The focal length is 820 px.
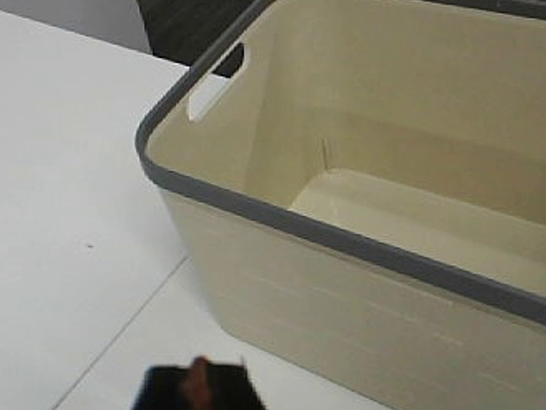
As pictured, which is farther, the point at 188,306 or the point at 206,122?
the point at 188,306

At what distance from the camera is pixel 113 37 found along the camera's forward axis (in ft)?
5.00

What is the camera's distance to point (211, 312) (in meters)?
0.71

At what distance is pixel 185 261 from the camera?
2.490 ft

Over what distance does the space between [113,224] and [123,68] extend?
26.2cm

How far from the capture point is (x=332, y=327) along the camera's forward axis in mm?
568

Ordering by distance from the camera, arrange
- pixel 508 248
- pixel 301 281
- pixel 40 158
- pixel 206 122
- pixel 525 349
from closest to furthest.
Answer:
pixel 525 349 → pixel 301 281 → pixel 206 122 → pixel 508 248 → pixel 40 158

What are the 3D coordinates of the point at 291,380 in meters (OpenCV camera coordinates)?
(0.014, 0.140, 0.655)

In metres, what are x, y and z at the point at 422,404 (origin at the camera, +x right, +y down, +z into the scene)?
(0.103, 0.139, 0.586)

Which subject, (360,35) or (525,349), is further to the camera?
(360,35)

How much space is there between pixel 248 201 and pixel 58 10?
981 mm

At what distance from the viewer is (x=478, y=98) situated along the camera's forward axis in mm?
664

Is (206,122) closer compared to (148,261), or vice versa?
(206,122)

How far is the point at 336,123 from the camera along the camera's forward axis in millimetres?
765

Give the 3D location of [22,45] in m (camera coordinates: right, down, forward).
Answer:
(-0.331, -0.211, 1.061)

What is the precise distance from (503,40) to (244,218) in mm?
246

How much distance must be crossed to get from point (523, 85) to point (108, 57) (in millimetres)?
550

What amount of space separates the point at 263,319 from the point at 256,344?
0.05 metres

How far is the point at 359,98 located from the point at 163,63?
1.105 feet

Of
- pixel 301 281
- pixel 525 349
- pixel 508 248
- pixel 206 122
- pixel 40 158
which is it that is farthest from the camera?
pixel 40 158

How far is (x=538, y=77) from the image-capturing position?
24.53 inches

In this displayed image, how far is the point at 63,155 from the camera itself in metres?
0.89

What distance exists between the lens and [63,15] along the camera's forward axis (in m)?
1.38
